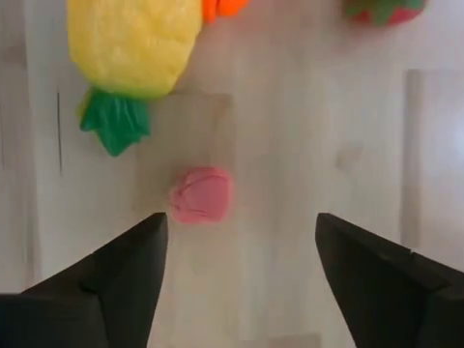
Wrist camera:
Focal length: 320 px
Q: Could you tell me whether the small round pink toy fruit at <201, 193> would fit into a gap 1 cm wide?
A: nope
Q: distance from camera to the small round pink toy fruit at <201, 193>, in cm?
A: Maybe 13.9 cm.
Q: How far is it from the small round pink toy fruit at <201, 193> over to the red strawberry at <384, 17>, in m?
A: 0.107 m
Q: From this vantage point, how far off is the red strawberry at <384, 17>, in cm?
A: About 13.0 cm from the camera.
